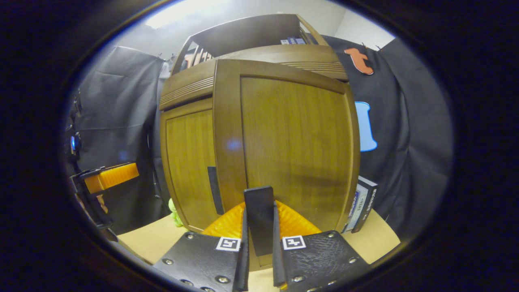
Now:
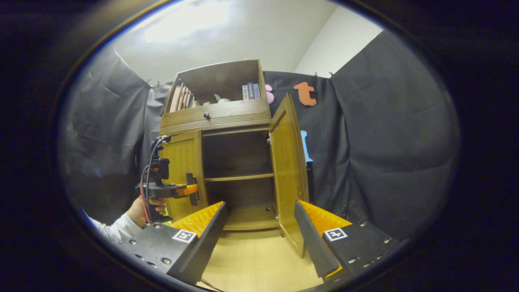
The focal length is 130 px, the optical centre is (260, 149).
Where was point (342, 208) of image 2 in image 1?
[388, 204]
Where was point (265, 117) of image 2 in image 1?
[337, 68]
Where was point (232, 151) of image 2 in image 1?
hidden
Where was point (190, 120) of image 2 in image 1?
[201, 77]
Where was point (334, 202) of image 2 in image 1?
[384, 197]
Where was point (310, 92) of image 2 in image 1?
[364, 60]
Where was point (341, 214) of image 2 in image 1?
[385, 212]
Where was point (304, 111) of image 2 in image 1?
[362, 79]
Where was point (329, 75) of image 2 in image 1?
[377, 48]
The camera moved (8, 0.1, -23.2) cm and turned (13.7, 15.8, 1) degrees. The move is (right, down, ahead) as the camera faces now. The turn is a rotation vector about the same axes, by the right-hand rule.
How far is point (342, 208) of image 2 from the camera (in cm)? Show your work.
In image 1: (388, 204)
Lens distortion: too large to triangulate
Estimated depth ≈ 78.5 cm
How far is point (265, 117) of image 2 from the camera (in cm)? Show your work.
In image 1: (337, 68)
Lens distortion: too large to triangulate
Estimated depth ≈ 50.2 cm
